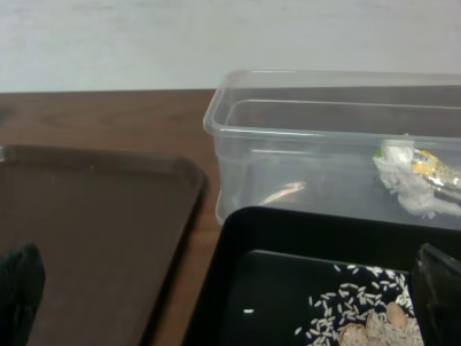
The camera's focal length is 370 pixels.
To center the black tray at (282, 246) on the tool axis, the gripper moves 2 inches to the right and 5 inches down.
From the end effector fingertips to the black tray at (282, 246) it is 9 inches.
